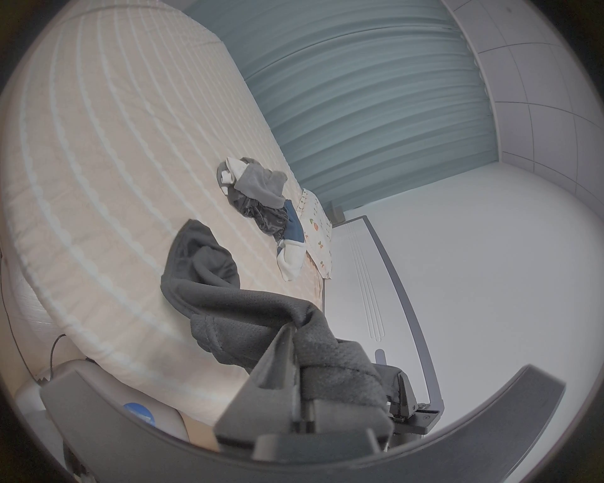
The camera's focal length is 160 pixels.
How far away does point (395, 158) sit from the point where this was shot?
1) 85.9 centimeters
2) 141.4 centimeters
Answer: 2
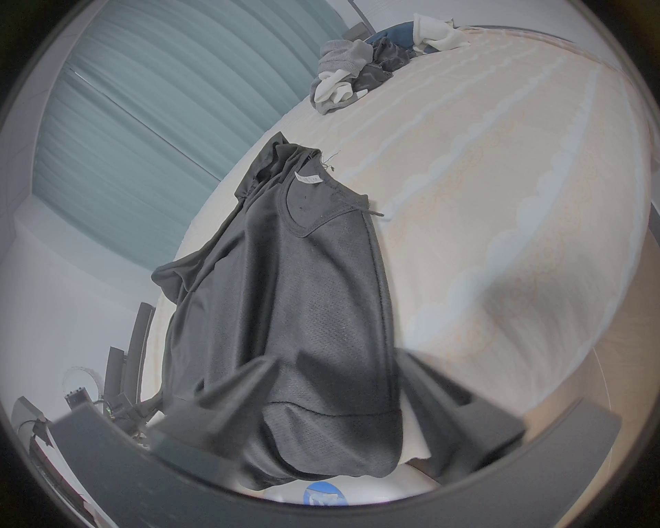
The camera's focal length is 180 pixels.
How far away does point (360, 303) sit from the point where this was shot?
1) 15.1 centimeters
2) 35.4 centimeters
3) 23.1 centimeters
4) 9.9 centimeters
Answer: 4
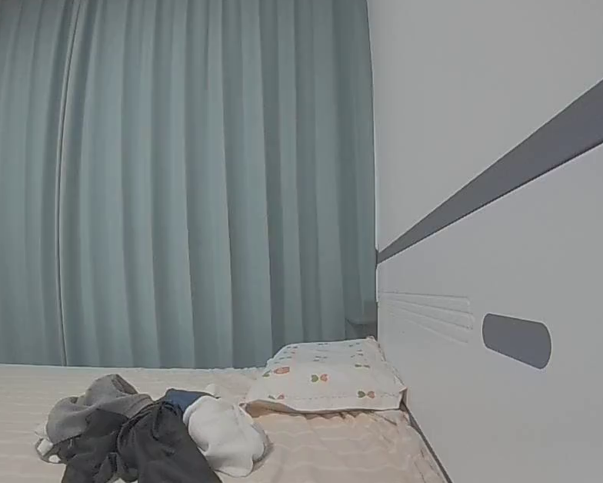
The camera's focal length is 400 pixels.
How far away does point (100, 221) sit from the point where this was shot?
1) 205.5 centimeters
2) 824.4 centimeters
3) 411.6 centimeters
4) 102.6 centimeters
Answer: 1
